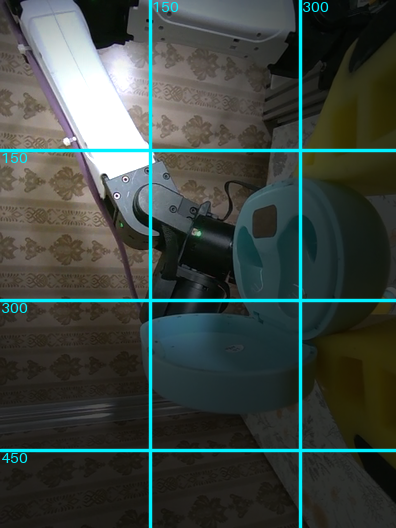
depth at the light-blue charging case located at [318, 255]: 7 centimetres
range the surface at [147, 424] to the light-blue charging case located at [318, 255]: 84 centimetres
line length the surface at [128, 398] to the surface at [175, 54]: 81 centimetres
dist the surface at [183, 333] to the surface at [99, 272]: 67 centimetres
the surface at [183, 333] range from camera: 10 centimetres
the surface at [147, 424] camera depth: 79 centimetres
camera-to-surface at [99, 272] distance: 73 centimetres
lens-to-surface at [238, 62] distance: 71 centimetres
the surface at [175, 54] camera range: 67 centimetres
